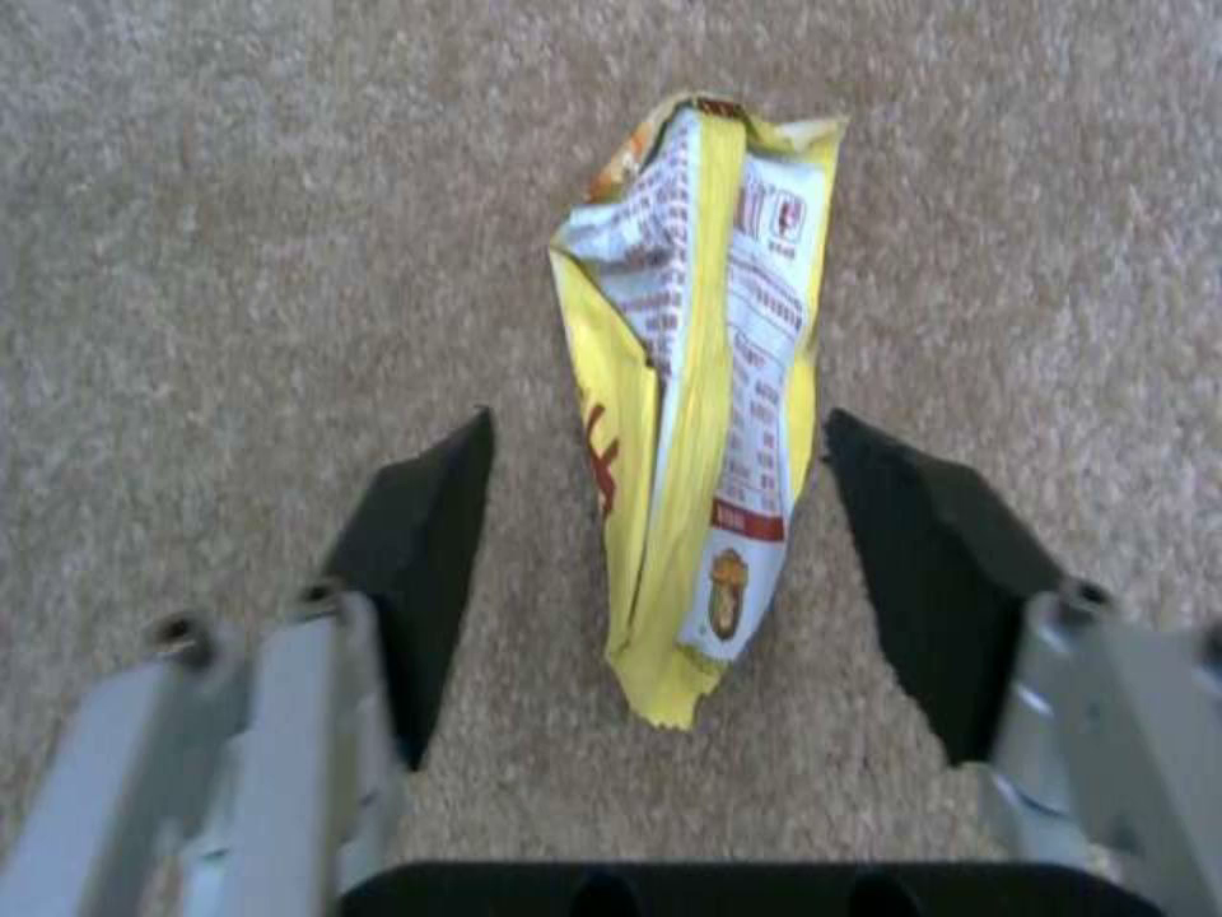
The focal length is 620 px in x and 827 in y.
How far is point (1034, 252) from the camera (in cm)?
16.1
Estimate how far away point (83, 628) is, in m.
0.142
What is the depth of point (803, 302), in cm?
13.9
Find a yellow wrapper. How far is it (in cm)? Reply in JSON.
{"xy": [689, 259], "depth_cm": 12.2}
